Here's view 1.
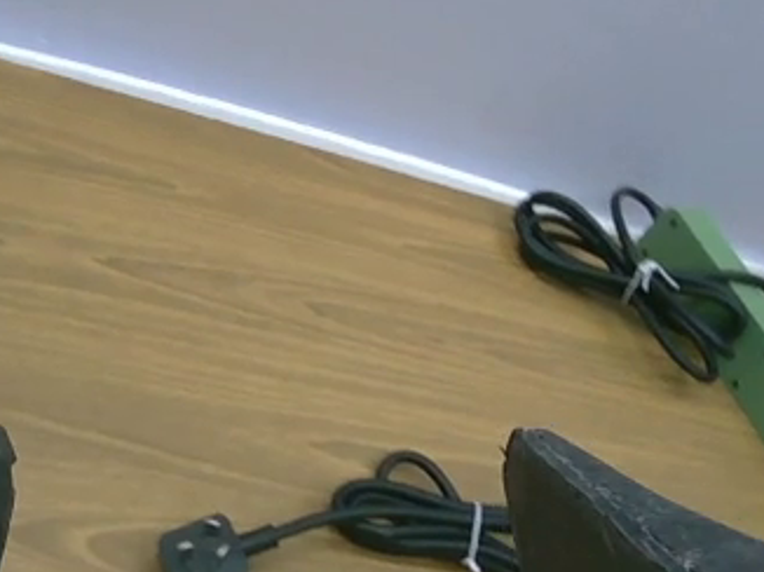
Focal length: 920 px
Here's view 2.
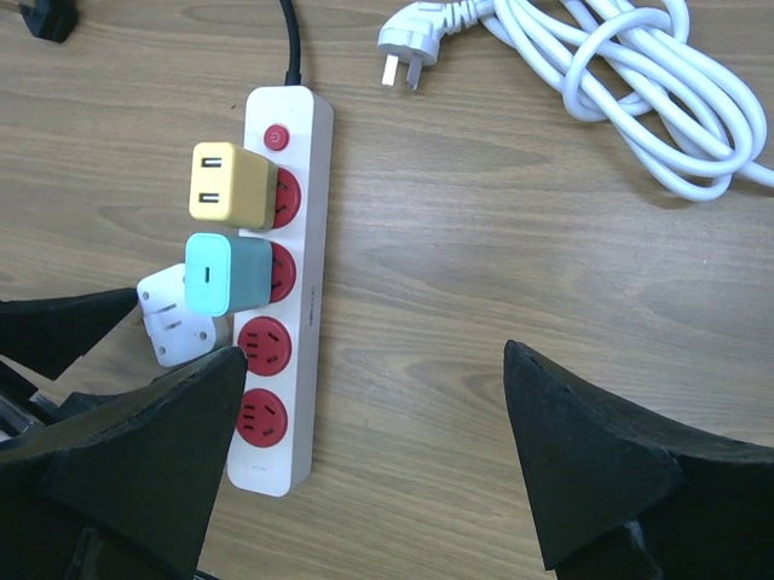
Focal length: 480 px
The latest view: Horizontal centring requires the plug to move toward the right.
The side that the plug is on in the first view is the left.
